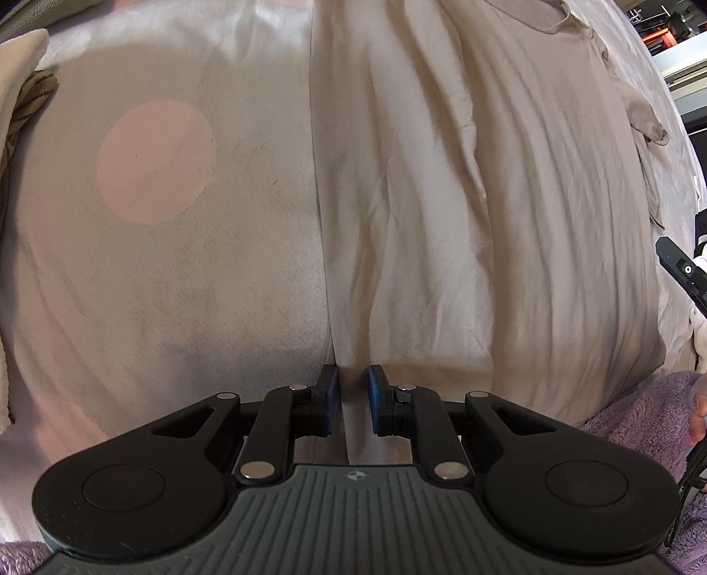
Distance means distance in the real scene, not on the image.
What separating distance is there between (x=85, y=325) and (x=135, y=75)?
150 mm

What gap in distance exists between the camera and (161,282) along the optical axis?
0.14 metres

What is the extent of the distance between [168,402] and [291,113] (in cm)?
16.7

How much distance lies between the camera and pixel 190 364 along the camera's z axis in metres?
0.14

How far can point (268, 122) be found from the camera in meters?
0.16

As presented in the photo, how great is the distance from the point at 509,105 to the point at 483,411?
0.802ft

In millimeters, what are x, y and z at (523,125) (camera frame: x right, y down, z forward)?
(138, -139, 217)

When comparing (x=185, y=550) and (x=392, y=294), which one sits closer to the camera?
(x=185, y=550)

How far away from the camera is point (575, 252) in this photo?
226 mm

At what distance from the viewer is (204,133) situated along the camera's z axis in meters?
0.15

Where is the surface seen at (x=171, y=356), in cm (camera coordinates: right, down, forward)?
(-8.8, 2.9, 14.0)

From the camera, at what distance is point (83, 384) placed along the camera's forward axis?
122 millimetres

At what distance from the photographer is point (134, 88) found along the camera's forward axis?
13.3 centimetres

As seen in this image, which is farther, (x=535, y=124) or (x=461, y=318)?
(x=535, y=124)

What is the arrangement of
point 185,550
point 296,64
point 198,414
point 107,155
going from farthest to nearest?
1. point 296,64
2. point 107,155
3. point 198,414
4. point 185,550

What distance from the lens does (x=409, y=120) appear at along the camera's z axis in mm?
179

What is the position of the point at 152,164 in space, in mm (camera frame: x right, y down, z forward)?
(-106, -69, 140)

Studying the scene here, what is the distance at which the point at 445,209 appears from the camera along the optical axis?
0.596 ft

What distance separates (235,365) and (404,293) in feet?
0.31

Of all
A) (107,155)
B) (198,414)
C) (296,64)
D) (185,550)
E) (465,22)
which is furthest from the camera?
(465,22)

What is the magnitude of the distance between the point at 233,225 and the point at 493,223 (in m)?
0.16

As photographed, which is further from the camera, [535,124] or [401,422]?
[535,124]
